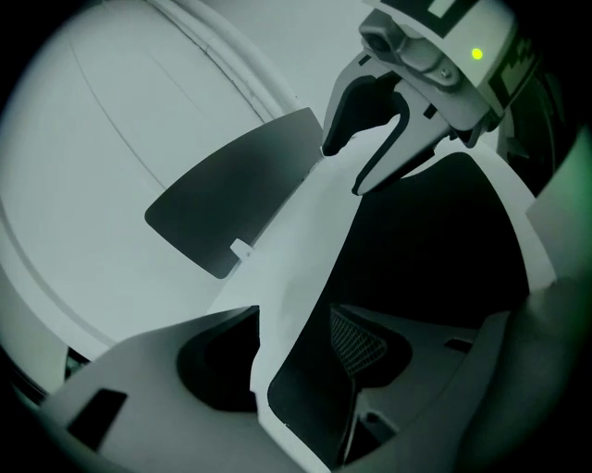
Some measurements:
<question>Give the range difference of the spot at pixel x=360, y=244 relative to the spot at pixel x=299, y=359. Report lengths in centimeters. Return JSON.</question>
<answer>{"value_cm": 6.7}</answer>
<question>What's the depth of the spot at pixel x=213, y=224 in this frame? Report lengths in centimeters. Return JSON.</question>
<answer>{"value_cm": 31.1}</answer>
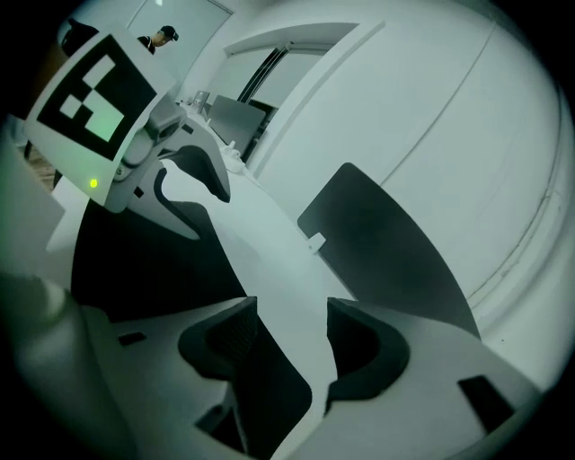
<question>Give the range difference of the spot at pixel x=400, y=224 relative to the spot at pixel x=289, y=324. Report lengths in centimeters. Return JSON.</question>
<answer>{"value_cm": 6.1}</answer>
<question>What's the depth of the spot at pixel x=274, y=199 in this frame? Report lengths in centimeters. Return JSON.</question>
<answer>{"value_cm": 63.6}</answer>
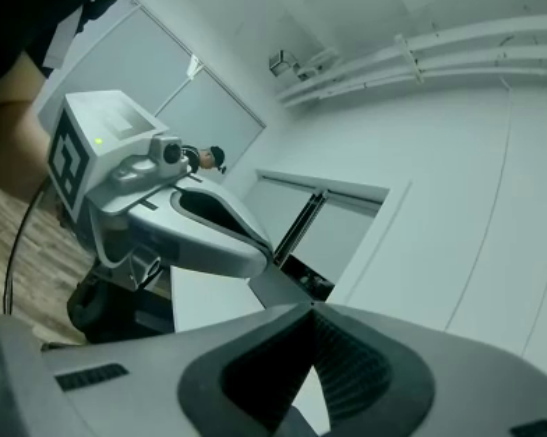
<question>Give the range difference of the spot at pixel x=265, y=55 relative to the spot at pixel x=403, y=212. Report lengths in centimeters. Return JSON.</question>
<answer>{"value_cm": 150.5}</answer>
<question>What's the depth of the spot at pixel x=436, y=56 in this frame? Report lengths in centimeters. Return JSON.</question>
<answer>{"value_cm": 98.8}</answer>
